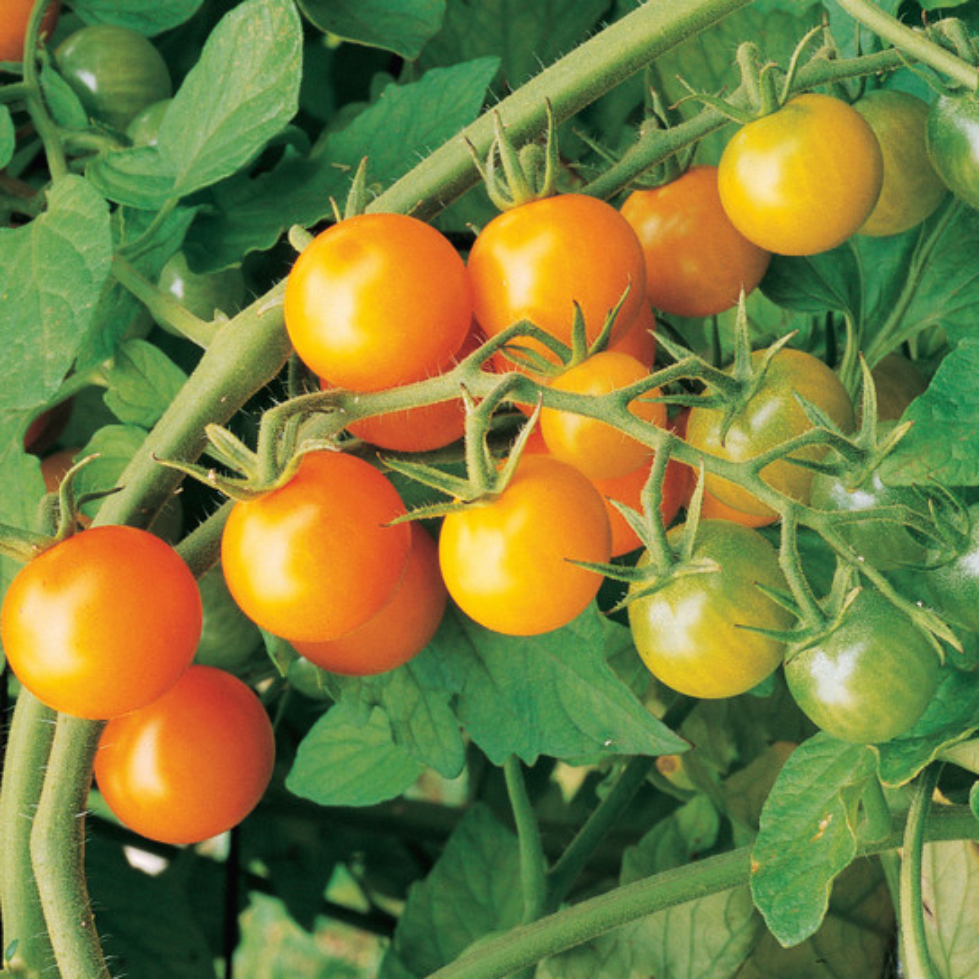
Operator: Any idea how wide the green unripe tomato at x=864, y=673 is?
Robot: 19 mm.
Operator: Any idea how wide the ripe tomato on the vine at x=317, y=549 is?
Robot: 27 mm.
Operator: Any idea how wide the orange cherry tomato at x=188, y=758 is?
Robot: 29 mm.
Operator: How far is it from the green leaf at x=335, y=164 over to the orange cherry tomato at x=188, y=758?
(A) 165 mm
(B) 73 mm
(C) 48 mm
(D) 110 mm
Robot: D
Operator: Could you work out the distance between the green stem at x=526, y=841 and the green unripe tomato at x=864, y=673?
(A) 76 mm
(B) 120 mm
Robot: B
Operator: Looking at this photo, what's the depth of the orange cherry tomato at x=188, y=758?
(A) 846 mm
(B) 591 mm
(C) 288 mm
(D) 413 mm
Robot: C
